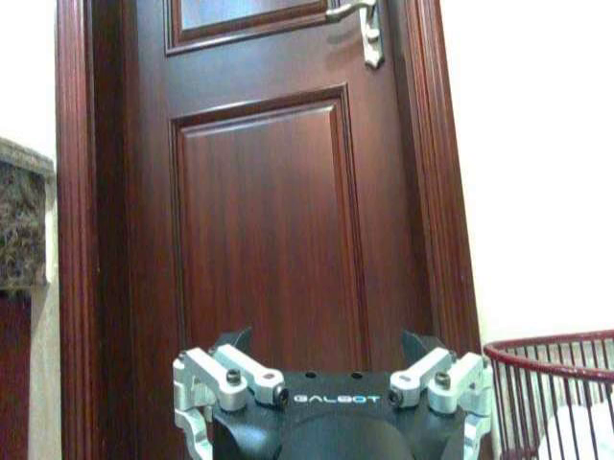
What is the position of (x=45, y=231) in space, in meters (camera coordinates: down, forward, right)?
(-0.005, 0.649, -0.550)

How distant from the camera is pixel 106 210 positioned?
69.3 cm

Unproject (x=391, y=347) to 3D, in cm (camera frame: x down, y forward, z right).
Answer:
(18.6, 68.5, 18.0)

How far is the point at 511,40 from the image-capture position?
62.3 cm

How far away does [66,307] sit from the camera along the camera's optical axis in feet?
2.049

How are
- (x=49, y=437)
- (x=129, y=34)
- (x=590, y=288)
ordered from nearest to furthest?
(x=590, y=288), (x=49, y=437), (x=129, y=34)

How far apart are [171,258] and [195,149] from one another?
0.205m

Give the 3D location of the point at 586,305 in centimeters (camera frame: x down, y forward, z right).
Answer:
(9.6, 56.6, 50.4)

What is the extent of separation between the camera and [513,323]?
571 millimetres

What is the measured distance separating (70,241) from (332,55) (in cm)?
65.1

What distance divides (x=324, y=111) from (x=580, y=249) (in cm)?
55.3

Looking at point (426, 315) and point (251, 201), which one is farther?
point (251, 201)

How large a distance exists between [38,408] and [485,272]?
0.903 m

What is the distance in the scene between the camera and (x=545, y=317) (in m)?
0.568

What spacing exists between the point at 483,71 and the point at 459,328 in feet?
1.263

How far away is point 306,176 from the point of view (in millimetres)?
738

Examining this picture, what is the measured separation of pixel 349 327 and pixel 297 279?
14.3cm

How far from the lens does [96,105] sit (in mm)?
693

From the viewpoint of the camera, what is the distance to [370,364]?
2.259 ft

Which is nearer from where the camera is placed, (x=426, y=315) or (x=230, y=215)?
(x=426, y=315)

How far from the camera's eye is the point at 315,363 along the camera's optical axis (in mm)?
704

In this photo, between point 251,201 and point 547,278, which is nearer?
point 547,278

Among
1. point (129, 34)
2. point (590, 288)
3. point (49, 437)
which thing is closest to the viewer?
point (590, 288)
